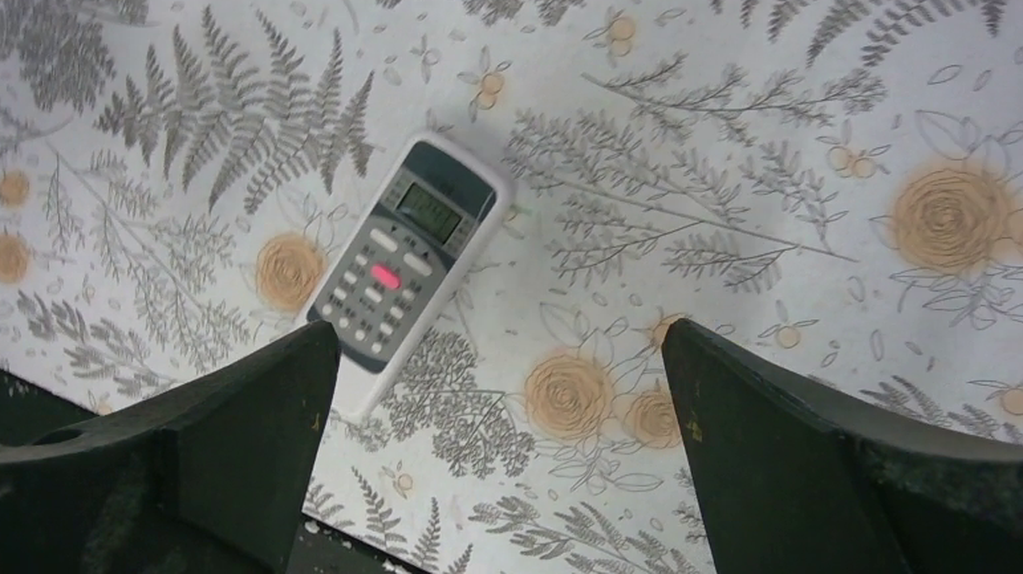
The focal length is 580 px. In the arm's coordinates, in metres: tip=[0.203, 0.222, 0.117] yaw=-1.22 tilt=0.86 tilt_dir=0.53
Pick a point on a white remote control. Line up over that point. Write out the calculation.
White remote control: pixel (433, 216)
Going straight down, the gripper lands at: (553, 294)
Error right in the picture ≈ -0.051 m
Error up in the picture ≈ 0.035 m
Picture right, in the arm's axes = (cos(yaw), sin(yaw)) = (cos(-1.22), sin(-1.22)) = (0.344, -0.939)
Picture up, in the arm's axes = (-sin(yaw), cos(yaw)) = (0.939, 0.344)
Move = error right × picture right + error up × picture up = -0.051 × (0.344, -0.939) + 0.035 × (0.939, 0.344) = (0.015, 0.060) m
Target = tip + move = (0.203, 0.222) + (0.015, 0.060) = (0.218, 0.282) m
Distance to move = √(0.015² + 0.060²) = 0.062 m
Lined up to begin with (within 0.02 m)? 0.062 ≥ 0.02, so no
